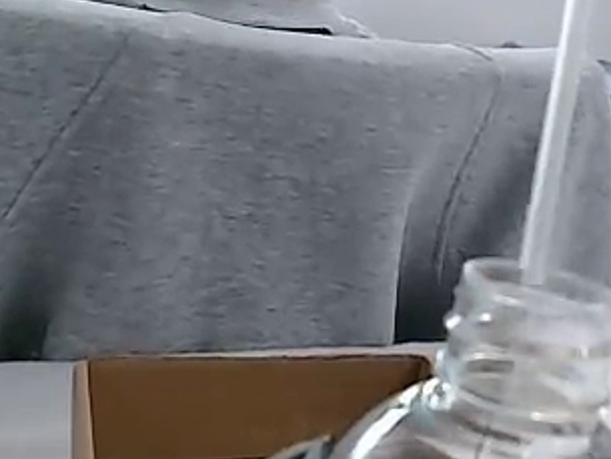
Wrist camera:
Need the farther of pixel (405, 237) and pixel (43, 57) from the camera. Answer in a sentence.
Of pixel (405, 237) and pixel (43, 57), the more distant from the viewpoint is pixel (405, 237).
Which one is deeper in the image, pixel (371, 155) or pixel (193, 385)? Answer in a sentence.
Comparing pixel (193, 385) with pixel (371, 155), the object at greater depth is pixel (371, 155).
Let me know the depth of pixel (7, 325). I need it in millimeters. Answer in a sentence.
As far as I can tell, pixel (7, 325) is 497 mm from the camera.
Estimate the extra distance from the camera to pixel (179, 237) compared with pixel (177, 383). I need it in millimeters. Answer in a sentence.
Seen from the camera, pixel (179, 237) lies further off than pixel (177, 383) by about 73 mm.
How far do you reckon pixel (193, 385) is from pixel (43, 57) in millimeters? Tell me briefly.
The 3D distance between pixel (193, 385) and pixel (43, 57) comes to 167 mm.
